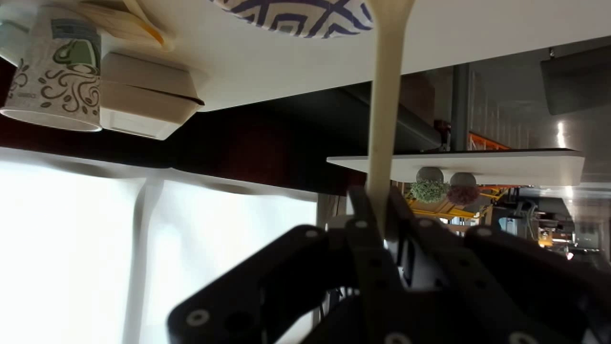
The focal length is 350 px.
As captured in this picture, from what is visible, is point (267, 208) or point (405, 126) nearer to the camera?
point (405, 126)

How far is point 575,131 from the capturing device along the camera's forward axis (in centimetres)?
311.9

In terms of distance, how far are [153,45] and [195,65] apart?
91mm

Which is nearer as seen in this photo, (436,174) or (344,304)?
(344,304)

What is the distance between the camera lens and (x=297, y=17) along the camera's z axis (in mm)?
288

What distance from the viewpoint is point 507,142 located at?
368.0 cm

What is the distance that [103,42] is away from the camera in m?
0.430

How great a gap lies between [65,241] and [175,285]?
471 mm

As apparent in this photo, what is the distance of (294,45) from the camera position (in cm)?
39.2

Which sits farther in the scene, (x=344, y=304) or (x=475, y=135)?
(x=475, y=135)

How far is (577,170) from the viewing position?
1023 millimetres

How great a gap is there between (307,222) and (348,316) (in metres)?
2.231

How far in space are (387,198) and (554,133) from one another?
3.860m

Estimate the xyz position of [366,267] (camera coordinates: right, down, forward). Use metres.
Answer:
(0.016, 0.026, 0.095)

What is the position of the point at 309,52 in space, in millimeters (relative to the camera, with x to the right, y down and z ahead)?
(1, -141, 408)

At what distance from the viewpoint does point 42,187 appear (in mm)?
1121

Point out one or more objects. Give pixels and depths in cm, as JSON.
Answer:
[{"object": "fork handle", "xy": [384, 95], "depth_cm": 13.9}]

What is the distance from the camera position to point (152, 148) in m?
1.231
